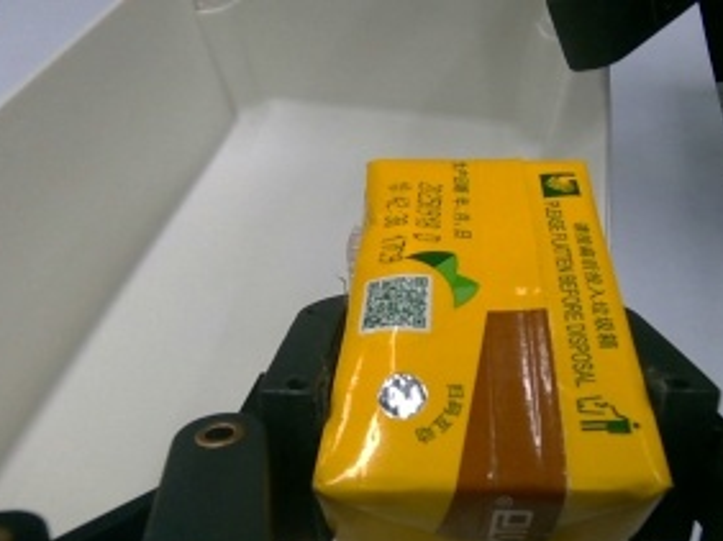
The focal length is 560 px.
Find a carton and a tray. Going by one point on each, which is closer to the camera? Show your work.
Carton: at (488, 385), depth: about 6.4 cm
Tray: at (14, 270), depth: about 18.7 cm
Comparison: 6.4 < 18.7
Closer: carton
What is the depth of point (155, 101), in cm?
24.5
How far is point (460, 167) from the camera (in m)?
0.091
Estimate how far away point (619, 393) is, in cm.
6.2
